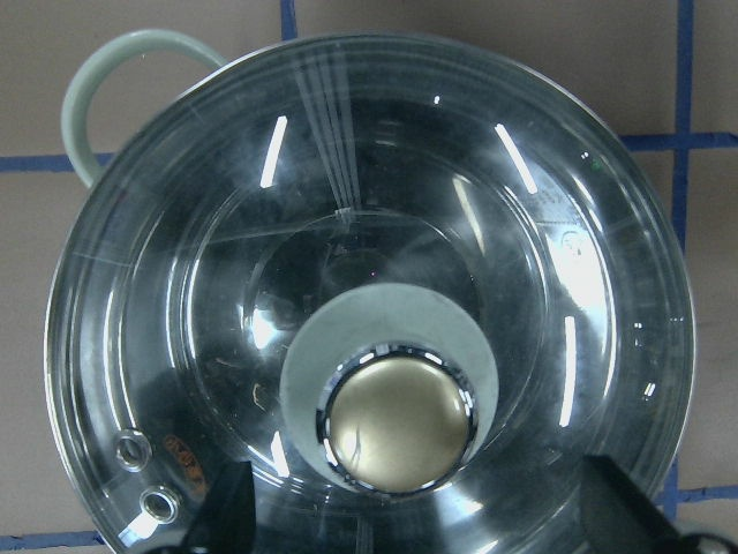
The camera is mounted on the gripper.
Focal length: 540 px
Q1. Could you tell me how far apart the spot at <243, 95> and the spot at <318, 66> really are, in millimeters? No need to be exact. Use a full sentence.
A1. Measured point to point, the spot at <243, 95> and the spot at <318, 66> are 28 mm apart.

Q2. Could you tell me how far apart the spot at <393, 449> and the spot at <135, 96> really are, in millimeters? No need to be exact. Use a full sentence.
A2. Measured point to point, the spot at <393, 449> and the spot at <135, 96> are 256 mm apart.

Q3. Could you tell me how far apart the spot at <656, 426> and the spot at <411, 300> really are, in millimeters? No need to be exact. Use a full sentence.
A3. Measured point to point, the spot at <656, 426> and the spot at <411, 300> are 118 mm apart.

